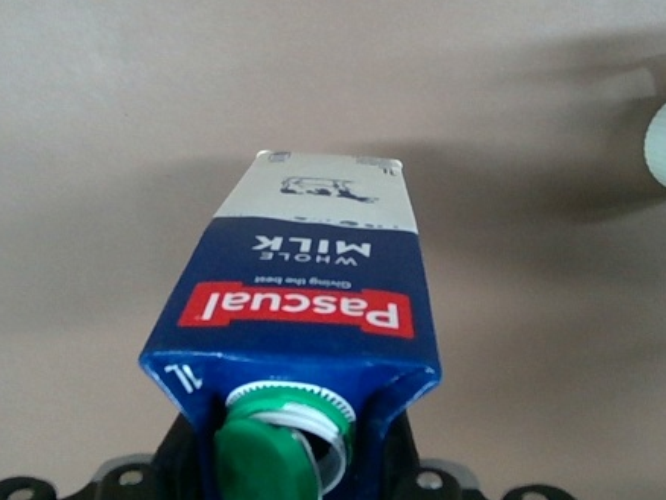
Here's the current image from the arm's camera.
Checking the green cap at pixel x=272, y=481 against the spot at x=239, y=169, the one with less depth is the green cap at pixel x=272, y=481.
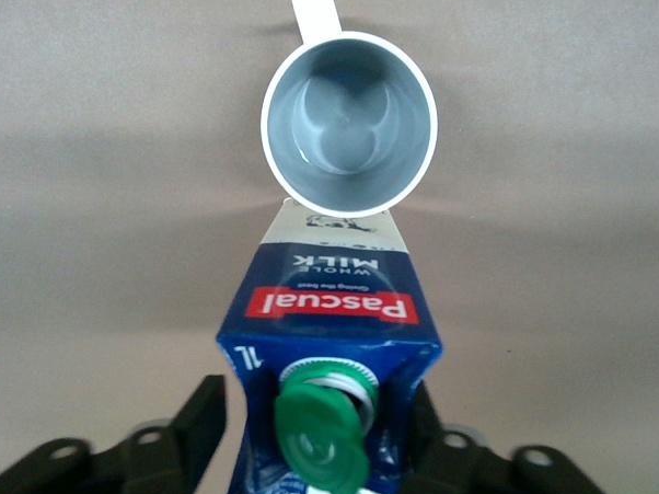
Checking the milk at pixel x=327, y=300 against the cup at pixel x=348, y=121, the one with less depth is the milk.
